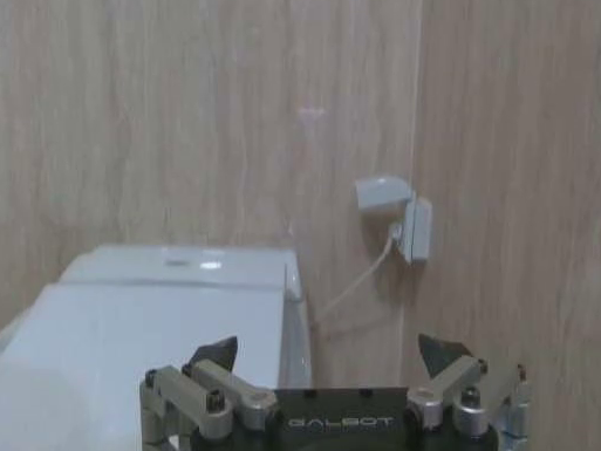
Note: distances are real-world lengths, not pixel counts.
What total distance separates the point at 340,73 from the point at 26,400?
0.730 metres

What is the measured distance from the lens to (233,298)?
58.7cm

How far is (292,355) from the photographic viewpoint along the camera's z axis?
2.357 feet

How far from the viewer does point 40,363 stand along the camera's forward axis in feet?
1.640

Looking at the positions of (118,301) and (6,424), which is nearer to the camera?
(6,424)

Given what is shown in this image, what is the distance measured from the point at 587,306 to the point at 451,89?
0.426 m

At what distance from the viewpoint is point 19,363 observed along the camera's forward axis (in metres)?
0.499

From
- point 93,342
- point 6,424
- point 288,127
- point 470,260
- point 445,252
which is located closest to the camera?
point 6,424

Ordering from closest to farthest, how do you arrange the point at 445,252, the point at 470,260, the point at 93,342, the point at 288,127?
the point at 93,342 < the point at 470,260 < the point at 445,252 < the point at 288,127

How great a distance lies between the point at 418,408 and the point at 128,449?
15.59 inches

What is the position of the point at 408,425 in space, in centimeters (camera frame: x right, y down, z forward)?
(3.7, 5.2, 12.9)

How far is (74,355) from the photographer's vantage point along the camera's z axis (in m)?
0.509

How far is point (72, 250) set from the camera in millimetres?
908

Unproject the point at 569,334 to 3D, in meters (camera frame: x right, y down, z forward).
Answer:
(0.284, 0.086, 0.387)

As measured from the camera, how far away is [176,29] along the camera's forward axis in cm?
87.7

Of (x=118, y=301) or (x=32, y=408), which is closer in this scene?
(x=32, y=408)

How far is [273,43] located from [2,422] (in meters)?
0.706

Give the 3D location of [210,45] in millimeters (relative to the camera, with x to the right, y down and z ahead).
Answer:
(-204, -307, 878)

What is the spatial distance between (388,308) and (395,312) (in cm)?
2.0

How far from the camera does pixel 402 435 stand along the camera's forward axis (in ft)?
0.411

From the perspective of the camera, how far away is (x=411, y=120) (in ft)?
2.945

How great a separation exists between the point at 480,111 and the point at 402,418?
21.95 inches

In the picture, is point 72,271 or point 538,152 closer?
point 538,152
